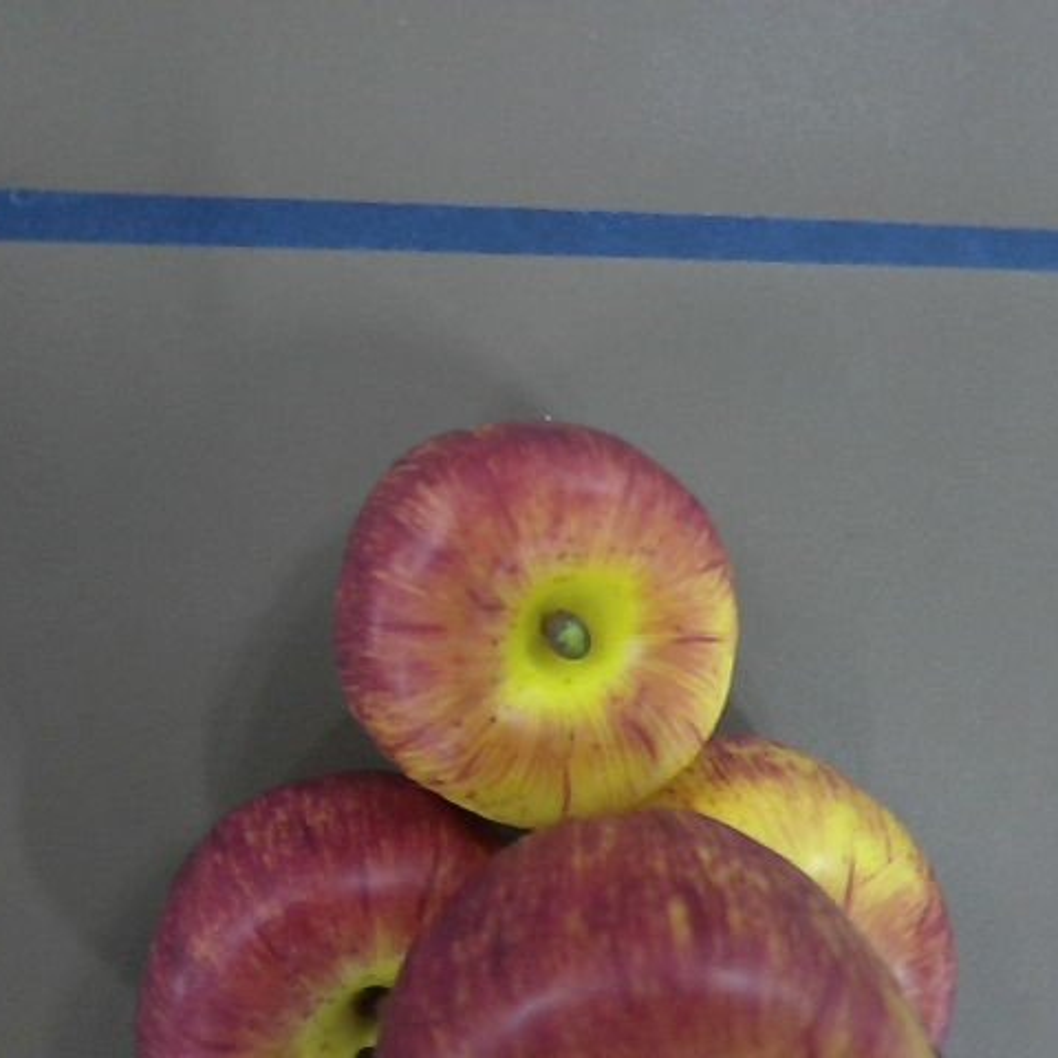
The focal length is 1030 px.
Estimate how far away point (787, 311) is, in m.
0.23
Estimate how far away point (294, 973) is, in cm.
15.7
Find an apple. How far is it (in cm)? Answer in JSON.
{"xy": [538, 605], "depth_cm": 16.2}
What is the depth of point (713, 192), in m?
0.22
